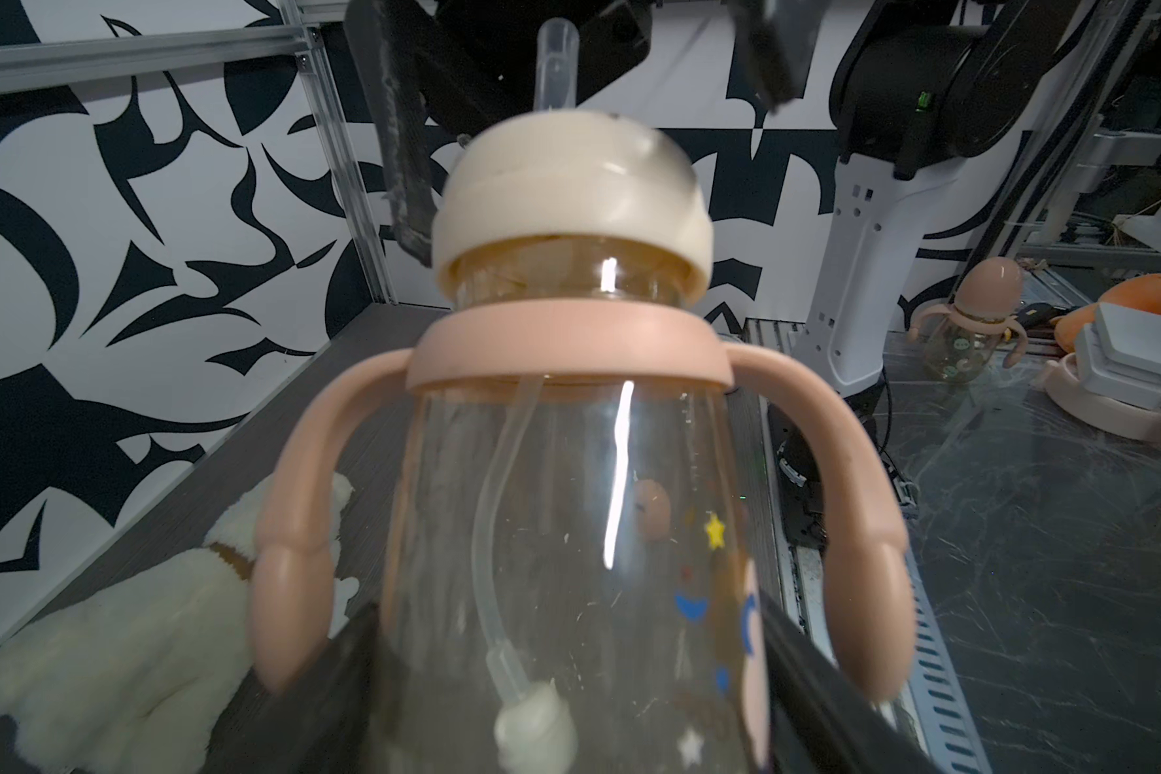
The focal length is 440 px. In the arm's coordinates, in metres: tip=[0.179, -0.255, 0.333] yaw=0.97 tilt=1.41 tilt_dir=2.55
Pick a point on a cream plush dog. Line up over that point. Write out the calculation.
Cream plush dog: at (114, 682)
Going straight down, the gripper lands at: (561, 615)
Offset right in the picture ≈ -0.306 m
Offset up in the picture ≈ 0.073 m, ignoring height (the point only appears below the landing spot because of the viewpoint)
Picture right, in the arm's axes = (cos(yaw), sin(yaw)) = (cos(0.97), sin(0.97)) = (0.565, 0.825)
Picture up, in the arm's axes = (-sin(yaw), cos(yaw)) = (-0.825, 0.565)
Move = offset right × picture right + offset up × picture up = -0.306 × (0.565, 0.825) + 0.073 × (-0.825, 0.565) = (-0.233, -0.211) m
New position = tip + move = (0.179, -0.255) + (-0.233, -0.211) = (-0.054, -0.466) m
Distance to move = √((-0.233)² + (-0.211)²) = 0.314 m
Lined up before the move (within 0.02 m)? 0.314 ≥ 0.02, so no
